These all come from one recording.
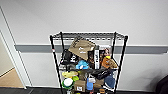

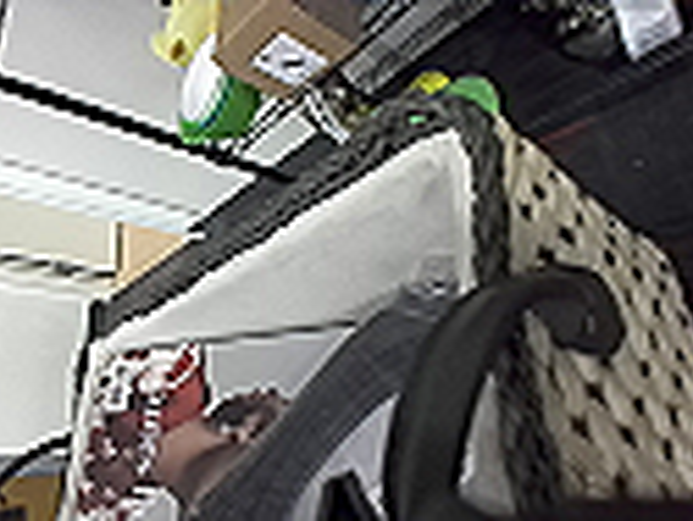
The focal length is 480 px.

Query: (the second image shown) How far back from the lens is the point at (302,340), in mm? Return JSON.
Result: {"estimate_mm": 296}
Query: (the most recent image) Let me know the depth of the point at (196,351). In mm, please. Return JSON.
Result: {"estimate_mm": 328}
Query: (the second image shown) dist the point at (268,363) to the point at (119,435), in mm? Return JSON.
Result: {"estimate_mm": 132}
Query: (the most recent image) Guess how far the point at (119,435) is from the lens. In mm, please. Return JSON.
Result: {"estimate_mm": 331}
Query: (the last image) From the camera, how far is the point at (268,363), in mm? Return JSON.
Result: {"estimate_mm": 304}
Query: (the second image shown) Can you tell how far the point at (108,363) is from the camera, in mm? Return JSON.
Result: {"estimate_mm": 348}
